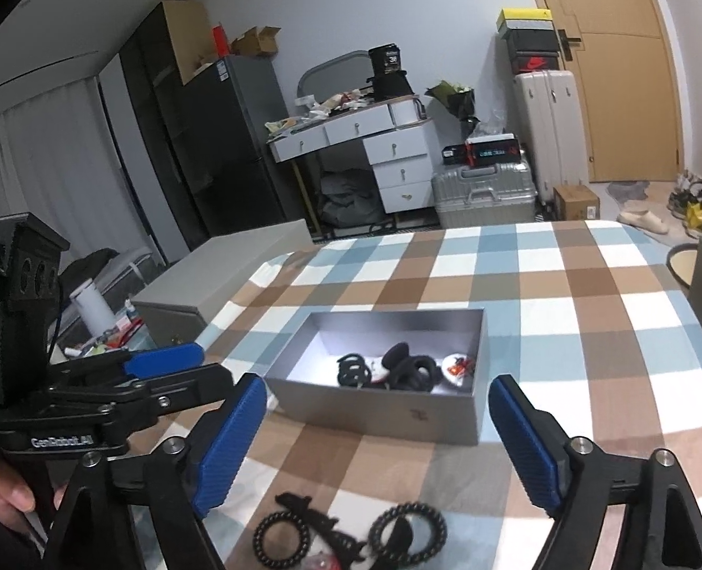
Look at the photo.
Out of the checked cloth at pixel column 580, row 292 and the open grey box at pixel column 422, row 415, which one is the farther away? checked cloth
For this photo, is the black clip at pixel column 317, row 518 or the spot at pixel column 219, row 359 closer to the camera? black clip at pixel column 317, row 518
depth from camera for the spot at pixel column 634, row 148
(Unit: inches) 52.8
